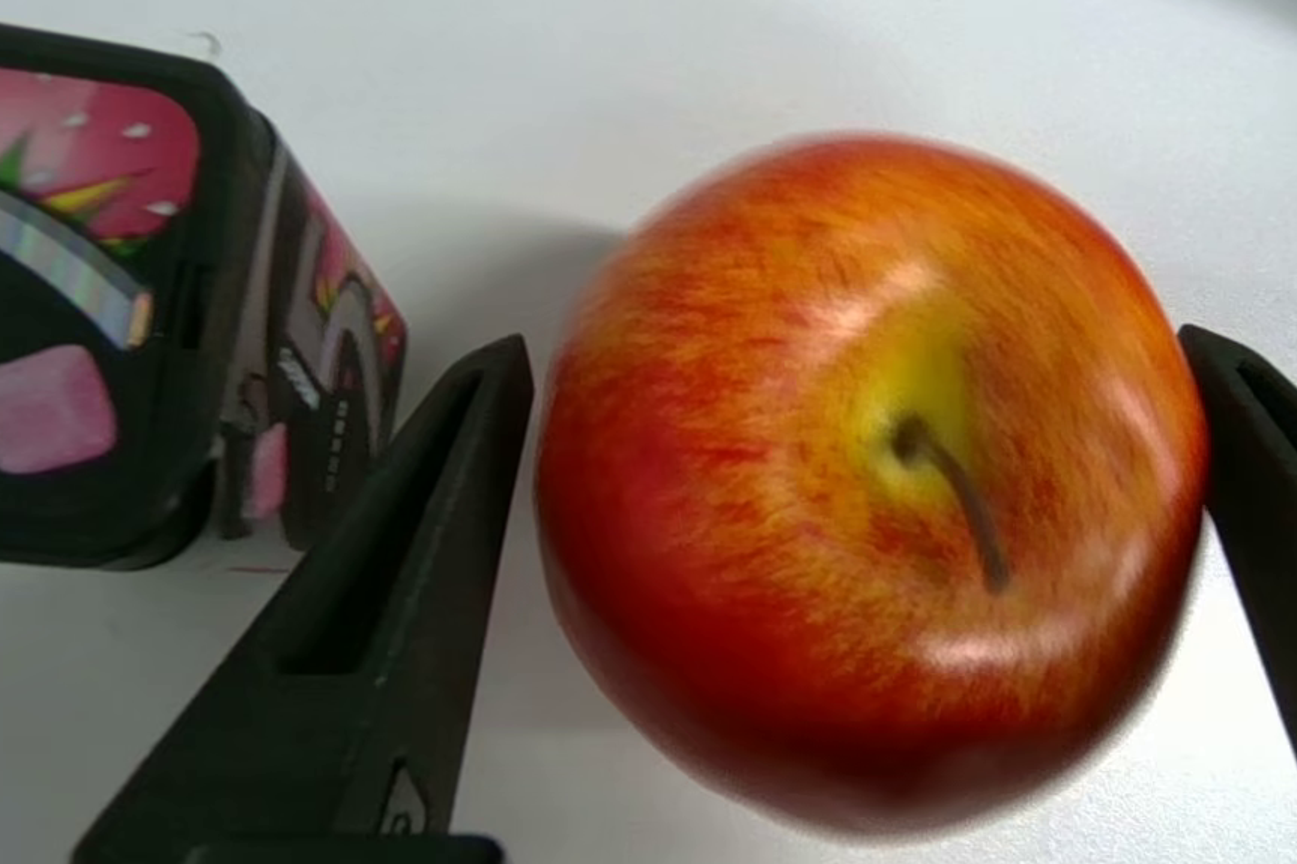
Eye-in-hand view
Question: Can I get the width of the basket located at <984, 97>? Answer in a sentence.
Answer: This photo doesn't show any basket.

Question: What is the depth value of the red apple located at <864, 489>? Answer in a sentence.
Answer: The range from the camera to the red apple located at <864, 489> is 3.6 inches.

